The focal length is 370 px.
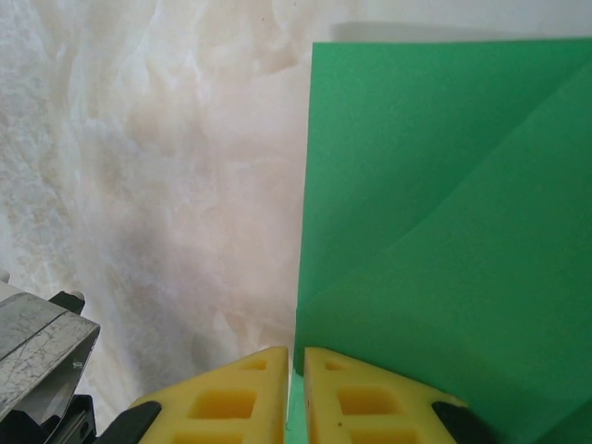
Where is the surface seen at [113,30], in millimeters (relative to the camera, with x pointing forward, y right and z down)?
(128, -65, -69)

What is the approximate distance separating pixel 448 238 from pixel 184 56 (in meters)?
0.09

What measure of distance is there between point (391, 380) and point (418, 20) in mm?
66

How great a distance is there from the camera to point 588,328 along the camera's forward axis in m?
0.05

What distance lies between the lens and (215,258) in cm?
11.3

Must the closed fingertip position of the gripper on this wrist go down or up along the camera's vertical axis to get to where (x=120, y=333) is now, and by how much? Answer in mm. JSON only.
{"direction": "down", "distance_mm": 19}

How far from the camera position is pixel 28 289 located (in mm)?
319

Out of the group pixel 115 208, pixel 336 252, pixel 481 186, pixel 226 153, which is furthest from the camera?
pixel 115 208

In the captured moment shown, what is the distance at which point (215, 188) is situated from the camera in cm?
10.6

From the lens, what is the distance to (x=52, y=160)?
7.92 inches

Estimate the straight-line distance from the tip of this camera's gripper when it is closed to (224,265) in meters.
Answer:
0.04

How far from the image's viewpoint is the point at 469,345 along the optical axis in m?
0.06

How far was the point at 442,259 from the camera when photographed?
0.06 metres

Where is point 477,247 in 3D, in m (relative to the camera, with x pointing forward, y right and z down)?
(0.059, 0.030, 0.003)

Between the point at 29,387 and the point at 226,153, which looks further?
the point at 226,153

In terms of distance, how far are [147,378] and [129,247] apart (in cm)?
6.6

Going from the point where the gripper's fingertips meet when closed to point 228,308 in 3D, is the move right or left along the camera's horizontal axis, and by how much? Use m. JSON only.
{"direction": "left", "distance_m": 0.022}

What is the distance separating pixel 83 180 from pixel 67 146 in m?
0.02

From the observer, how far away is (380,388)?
0.228ft

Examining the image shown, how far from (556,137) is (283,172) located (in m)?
0.05

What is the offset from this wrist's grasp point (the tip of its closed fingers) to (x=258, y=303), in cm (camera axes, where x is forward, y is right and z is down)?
(1.0, -1.1, -1.3)

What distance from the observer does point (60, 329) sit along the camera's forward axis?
8.5 centimetres

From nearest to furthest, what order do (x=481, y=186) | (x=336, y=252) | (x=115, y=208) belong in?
1. (x=481, y=186)
2. (x=336, y=252)
3. (x=115, y=208)

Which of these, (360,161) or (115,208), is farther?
(115,208)

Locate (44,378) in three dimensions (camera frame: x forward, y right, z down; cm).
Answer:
(7.5, -5.2, 3.2)

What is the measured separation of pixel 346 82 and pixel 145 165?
3.52 inches

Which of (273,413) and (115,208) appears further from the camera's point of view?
(115,208)
